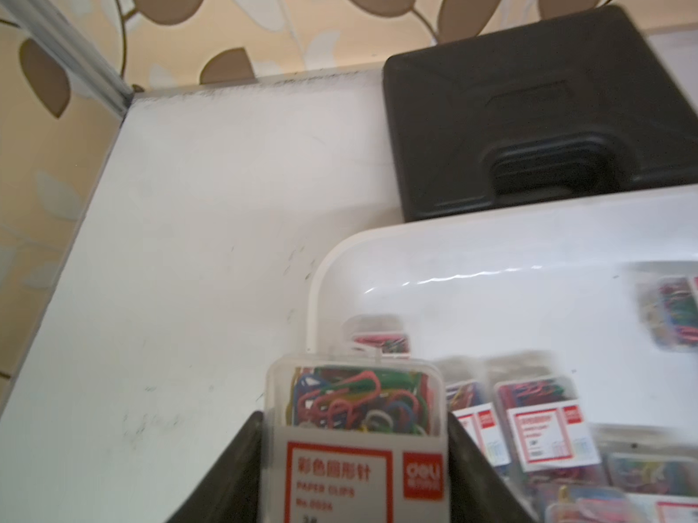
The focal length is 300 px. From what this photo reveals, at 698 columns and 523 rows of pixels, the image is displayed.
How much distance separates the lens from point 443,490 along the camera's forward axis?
0.229 feet

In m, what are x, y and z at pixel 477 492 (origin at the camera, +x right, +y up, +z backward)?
(0.028, -0.047, -0.063)

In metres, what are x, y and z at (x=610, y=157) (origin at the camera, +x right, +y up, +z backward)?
(0.200, 0.074, -0.222)

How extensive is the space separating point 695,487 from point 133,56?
71.8 cm

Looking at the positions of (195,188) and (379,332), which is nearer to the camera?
(379,332)

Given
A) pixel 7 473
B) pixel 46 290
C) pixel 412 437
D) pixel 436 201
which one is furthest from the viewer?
pixel 46 290

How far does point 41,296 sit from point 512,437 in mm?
566

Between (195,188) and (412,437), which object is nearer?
(412,437)

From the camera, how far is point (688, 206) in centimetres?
19.4

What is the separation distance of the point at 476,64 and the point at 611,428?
29.7 centimetres

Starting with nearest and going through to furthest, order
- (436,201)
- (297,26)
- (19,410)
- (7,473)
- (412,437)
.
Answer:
(412,437)
(436,201)
(7,473)
(19,410)
(297,26)

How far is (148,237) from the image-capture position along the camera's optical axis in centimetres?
35.7

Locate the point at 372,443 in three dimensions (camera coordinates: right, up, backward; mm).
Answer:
(6, -42, -73)

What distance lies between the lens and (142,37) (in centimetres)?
41.2

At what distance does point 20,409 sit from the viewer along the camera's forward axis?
0.308 m

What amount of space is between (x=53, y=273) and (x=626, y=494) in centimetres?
63.6

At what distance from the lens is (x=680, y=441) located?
0.639ft

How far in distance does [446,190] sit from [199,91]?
414 mm

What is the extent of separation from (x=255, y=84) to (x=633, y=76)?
426 millimetres

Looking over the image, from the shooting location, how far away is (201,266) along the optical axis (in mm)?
328

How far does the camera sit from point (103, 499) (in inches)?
10.29

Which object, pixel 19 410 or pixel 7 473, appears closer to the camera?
pixel 7 473

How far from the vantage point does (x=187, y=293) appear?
1.047 ft
